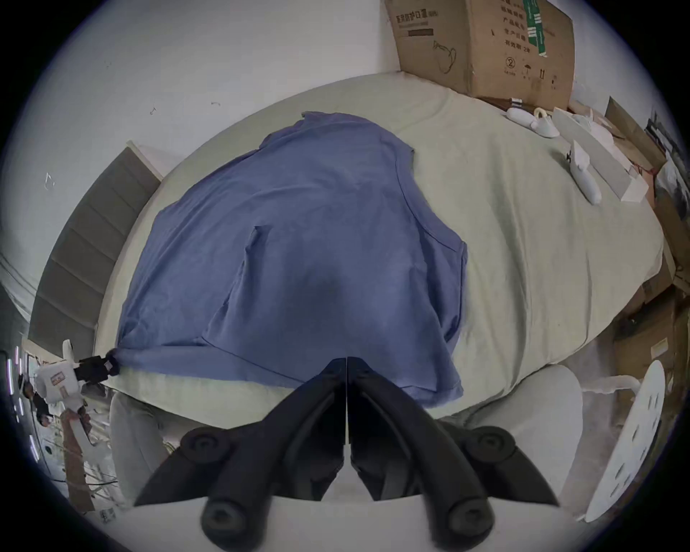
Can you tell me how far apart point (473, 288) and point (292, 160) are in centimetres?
34.0

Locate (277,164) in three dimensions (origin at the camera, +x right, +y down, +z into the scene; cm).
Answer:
(-12.3, -20.5, 32.6)

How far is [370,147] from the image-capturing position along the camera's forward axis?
0.909 ft

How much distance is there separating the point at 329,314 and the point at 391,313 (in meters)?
0.052

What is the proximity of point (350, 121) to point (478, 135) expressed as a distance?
0.252 meters

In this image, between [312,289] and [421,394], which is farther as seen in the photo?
[312,289]

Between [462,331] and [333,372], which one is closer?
[333,372]

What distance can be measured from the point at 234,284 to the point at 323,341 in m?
0.133

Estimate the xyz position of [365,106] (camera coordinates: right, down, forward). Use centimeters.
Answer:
(5.0, -40.8, 38.0)

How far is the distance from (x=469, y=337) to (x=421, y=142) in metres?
0.283

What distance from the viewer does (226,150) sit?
0.506 metres

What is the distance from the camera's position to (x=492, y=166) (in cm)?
20.7

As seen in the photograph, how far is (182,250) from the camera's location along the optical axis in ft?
0.986

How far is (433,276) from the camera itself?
166 mm

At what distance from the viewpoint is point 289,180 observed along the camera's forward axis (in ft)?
0.942

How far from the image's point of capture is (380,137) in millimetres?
287

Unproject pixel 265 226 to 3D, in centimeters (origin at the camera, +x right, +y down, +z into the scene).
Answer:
(-10.5, -6.6, 25.0)

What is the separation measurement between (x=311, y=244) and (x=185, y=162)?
3.553 ft

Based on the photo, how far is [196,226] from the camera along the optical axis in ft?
1.050

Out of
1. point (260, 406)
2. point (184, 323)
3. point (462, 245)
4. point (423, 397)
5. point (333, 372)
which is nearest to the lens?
point (333, 372)

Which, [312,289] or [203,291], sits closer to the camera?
[312,289]

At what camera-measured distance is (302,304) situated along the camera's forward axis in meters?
0.185

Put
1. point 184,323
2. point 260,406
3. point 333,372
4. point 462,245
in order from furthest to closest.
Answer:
point 184,323 > point 462,245 > point 260,406 > point 333,372
